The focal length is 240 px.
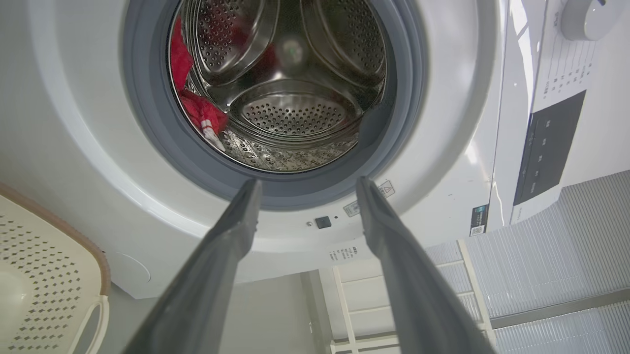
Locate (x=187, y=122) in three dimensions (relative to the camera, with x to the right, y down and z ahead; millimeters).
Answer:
(-200, -77, 385)

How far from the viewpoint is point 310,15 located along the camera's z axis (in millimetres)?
558

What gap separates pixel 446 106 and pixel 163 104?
36.2 cm

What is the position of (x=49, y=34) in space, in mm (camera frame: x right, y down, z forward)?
(-279, -145, 240)

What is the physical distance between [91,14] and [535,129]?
0.528 metres

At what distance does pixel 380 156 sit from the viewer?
330 mm

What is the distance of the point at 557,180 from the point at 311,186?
1.236 ft

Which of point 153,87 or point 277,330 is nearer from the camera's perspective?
point 153,87

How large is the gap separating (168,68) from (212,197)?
20.1cm

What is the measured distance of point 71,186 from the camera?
1.099 ft

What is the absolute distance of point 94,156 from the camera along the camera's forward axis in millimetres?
314

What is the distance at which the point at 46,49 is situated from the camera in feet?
0.800

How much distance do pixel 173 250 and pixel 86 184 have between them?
16.2 cm

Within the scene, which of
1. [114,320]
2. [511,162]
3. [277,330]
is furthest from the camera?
[277,330]

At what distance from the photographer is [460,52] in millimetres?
259

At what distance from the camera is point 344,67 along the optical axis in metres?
0.626

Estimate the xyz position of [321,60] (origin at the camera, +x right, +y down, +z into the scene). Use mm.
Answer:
(21, -282, 619)

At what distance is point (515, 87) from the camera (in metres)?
0.267

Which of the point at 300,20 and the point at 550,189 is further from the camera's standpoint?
the point at 300,20

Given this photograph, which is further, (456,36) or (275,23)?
(275,23)

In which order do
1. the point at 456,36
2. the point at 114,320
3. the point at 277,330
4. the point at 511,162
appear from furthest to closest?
the point at 277,330
the point at 114,320
the point at 511,162
the point at 456,36

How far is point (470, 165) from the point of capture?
1.051 feet

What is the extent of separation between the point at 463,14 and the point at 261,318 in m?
1.170
